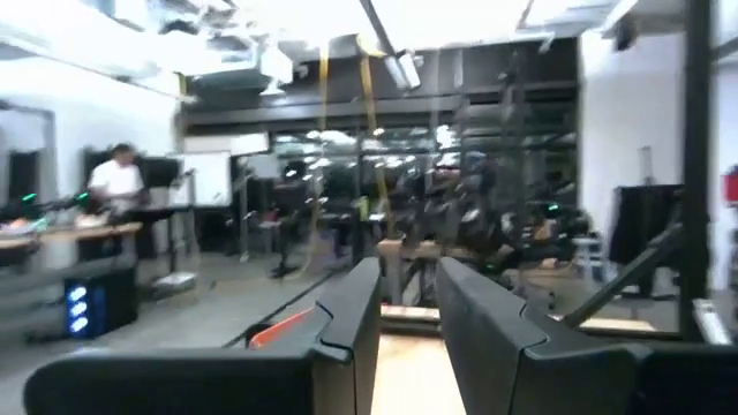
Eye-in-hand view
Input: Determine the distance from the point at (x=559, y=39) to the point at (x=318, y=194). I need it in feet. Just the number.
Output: 12.1
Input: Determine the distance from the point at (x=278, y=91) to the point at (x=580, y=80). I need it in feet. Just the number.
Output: 13.1
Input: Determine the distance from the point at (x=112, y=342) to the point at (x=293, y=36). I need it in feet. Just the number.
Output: 12.6
